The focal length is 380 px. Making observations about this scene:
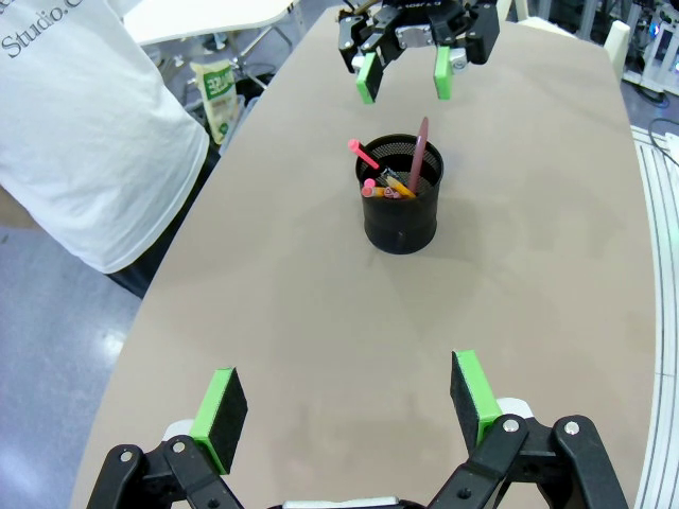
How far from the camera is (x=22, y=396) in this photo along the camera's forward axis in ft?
4.668

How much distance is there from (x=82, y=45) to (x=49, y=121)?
11.1 cm

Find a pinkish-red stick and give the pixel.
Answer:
(421,147)

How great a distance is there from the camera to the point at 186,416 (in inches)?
14.47

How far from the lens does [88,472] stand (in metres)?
0.345

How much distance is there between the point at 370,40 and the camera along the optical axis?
27.4 centimetres

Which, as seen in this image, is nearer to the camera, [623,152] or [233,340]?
[233,340]

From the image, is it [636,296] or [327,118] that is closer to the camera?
[636,296]

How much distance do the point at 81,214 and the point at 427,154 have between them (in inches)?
19.59

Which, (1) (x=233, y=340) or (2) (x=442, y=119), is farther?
(2) (x=442, y=119)

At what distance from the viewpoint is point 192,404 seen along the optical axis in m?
0.373

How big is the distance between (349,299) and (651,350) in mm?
350

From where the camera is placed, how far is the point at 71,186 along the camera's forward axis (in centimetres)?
44.9

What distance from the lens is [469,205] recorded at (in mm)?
436

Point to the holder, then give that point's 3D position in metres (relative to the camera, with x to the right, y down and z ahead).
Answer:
(401, 207), at (0.054, -0.052, 0.342)

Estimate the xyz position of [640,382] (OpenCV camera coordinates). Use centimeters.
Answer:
(31.7, 12.5, 30.8)

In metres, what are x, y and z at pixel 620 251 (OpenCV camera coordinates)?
(0.333, -0.016, 0.377)

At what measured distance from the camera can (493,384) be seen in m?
0.341

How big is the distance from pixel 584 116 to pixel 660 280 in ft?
0.972
